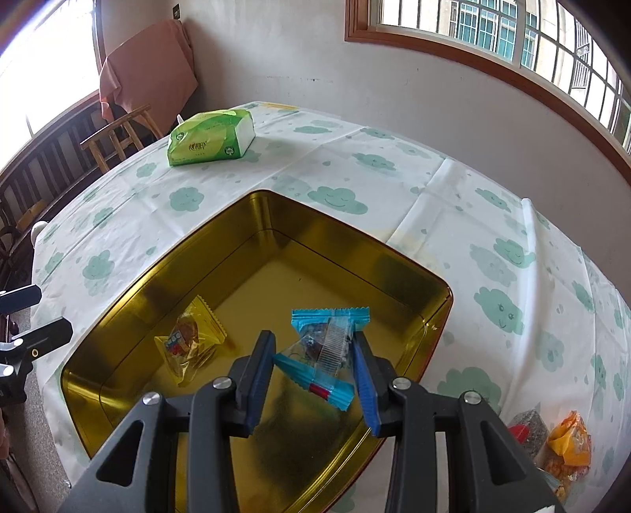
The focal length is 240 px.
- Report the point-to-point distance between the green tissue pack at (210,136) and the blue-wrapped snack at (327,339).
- About 0.341m, straight-line.
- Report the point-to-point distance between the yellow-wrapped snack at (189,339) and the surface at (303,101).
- About 1.413m, straight-line.
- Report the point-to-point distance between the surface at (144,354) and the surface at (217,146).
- About 0.299m, straight-line.
